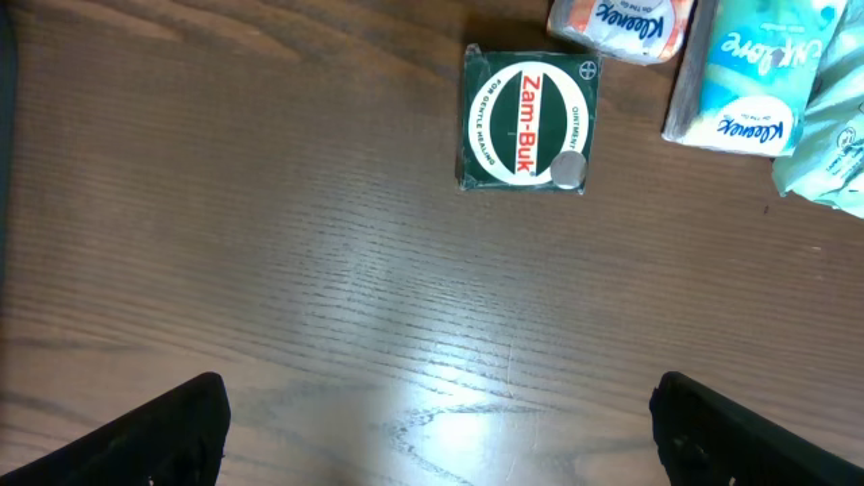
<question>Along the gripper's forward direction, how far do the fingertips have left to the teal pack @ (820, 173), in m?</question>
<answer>It's 0.123 m.</answer>
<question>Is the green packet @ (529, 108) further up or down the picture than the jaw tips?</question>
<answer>The green packet @ (529, 108) is further up in the picture.</answer>
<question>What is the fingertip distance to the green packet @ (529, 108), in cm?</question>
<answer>It measures 14.7 cm.</answer>
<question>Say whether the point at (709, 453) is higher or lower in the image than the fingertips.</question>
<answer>In the image, the point at (709, 453) appears lower than the fingertips.</answer>
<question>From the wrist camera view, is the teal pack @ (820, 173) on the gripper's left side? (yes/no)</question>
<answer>no</answer>
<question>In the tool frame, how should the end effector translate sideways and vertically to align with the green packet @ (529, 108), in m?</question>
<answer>You'd move 0.043 m right and 0.040 m up.</answer>
